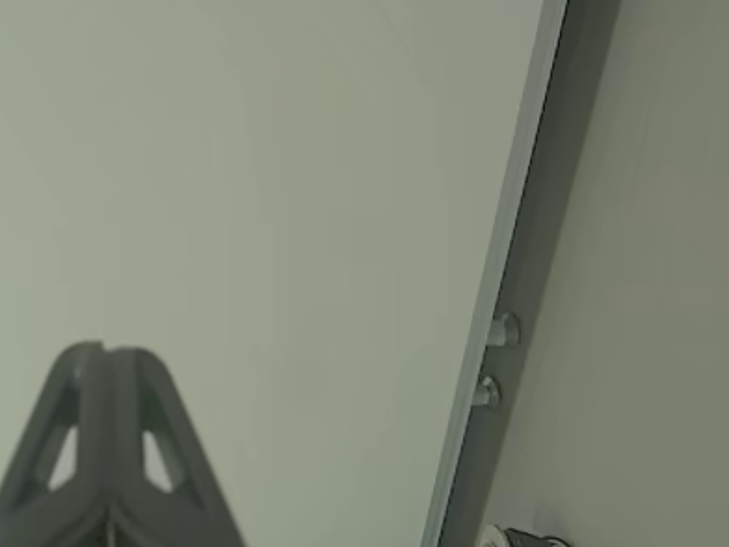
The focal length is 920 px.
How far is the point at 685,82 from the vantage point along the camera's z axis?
2.628 ft

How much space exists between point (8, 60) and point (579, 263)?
558 mm

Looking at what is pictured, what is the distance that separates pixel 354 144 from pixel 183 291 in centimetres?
20.1

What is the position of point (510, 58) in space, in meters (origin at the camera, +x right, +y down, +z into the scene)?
(0.115, -0.179, 0.838)

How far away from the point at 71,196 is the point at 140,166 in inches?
2.57

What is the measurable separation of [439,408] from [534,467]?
0.375ft

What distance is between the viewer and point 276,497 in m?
1.015

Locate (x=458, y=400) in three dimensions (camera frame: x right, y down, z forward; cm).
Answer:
(9.1, 13.3, 102.2)

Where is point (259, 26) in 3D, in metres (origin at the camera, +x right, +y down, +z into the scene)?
(-0.083, -0.198, 0.748)

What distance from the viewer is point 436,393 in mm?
1007

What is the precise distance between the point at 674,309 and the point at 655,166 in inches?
4.57

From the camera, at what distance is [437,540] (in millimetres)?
1178

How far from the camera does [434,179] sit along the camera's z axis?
874 mm

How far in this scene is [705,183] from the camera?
78.9 centimetres

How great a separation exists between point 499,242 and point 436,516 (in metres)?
0.352

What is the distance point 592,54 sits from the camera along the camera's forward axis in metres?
0.909

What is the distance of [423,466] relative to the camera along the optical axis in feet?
3.465

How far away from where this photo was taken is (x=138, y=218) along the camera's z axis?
0.794 metres
